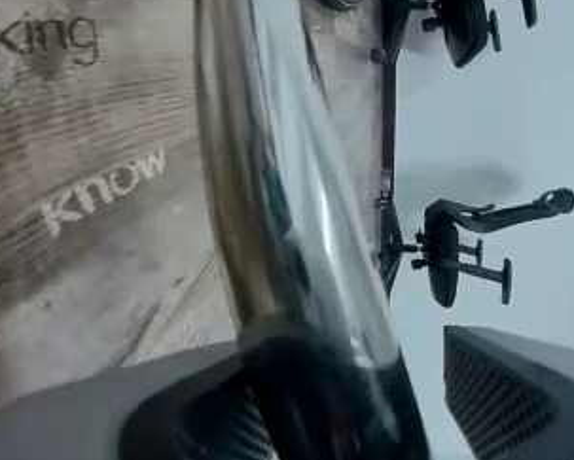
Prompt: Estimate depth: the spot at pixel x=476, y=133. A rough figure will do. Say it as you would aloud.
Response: One hundred forty-three centimetres.

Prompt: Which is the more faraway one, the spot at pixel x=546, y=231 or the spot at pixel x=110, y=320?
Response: The spot at pixel x=546, y=231.

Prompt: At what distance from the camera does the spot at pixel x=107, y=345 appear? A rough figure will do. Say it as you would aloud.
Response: Fifteen centimetres.

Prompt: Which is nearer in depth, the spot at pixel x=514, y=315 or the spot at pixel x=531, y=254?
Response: The spot at pixel x=531, y=254.

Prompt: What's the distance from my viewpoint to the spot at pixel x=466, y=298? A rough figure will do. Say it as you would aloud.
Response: Two hundred eight centimetres.

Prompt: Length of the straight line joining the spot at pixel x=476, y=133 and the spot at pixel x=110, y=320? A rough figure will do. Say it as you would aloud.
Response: One hundred eighty-nine centimetres.

